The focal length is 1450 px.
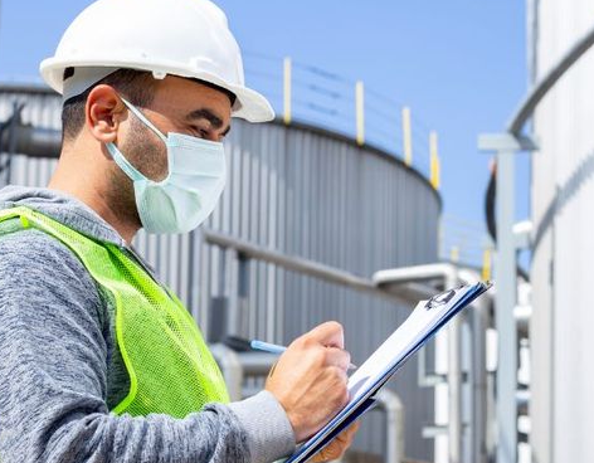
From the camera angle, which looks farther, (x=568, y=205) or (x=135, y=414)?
(x=568, y=205)

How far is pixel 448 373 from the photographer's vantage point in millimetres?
9779

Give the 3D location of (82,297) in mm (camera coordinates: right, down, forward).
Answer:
(-294, 91, 1986)

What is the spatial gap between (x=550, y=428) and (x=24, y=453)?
5.57 meters

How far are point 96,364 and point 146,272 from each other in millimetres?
294

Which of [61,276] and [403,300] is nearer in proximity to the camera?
[61,276]

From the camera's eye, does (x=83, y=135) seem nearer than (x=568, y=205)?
Yes

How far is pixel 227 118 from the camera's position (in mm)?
2381

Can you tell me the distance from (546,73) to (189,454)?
17.6 ft

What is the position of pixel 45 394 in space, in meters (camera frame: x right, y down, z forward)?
(-0.31, 0.20, 1.81)

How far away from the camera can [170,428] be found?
6.09ft

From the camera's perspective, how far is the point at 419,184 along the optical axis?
1657 centimetres

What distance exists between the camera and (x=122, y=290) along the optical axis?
6.73ft

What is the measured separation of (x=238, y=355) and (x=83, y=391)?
662 cm

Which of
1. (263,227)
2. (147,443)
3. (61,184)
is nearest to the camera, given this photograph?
(147,443)

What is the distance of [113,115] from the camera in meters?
2.28

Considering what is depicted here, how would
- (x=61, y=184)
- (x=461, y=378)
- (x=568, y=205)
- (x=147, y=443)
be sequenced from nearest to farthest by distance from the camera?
1. (x=147, y=443)
2. (x=61, y=184)
3. (x=568, y=205)
4. (x=461, y=378)

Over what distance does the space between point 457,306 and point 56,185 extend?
66 centimetres

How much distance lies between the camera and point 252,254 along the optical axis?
9.86m

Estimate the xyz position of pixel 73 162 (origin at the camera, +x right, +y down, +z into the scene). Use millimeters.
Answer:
(-351, -108, 2287)

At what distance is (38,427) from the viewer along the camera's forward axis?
1.78m

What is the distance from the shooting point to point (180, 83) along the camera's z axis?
7.61 ft

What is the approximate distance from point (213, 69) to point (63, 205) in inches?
14.1
